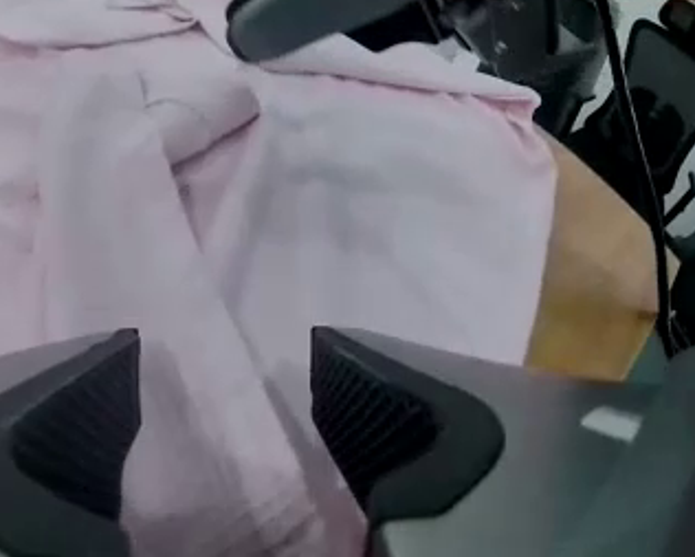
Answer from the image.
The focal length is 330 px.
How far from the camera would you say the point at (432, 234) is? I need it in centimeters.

19.8 cm

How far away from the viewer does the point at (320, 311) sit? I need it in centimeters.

14.2 cm

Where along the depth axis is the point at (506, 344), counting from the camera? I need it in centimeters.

16.9 cm

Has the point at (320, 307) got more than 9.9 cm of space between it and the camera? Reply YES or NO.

YES

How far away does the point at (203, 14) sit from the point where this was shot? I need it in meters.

0.297 m

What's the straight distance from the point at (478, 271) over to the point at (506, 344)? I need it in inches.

1.7 in

